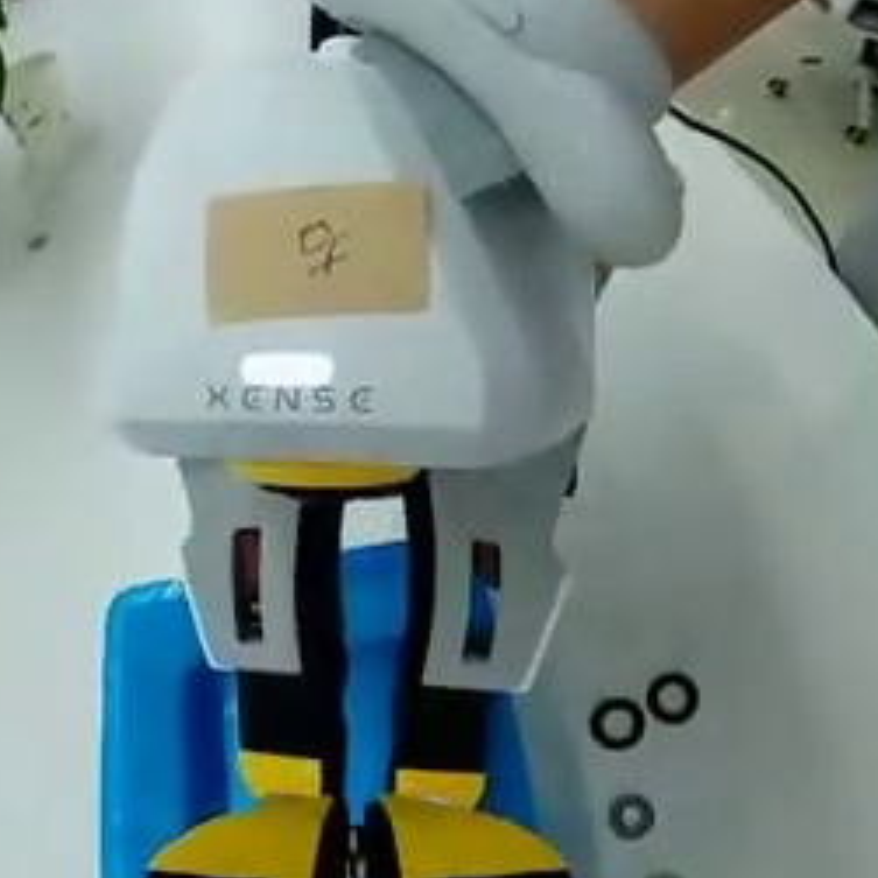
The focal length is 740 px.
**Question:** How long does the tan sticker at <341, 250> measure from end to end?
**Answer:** 2.5 cm

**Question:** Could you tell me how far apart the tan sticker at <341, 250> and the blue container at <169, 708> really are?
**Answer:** 20.6 cm

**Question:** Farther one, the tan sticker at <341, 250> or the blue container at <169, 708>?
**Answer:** The blue container

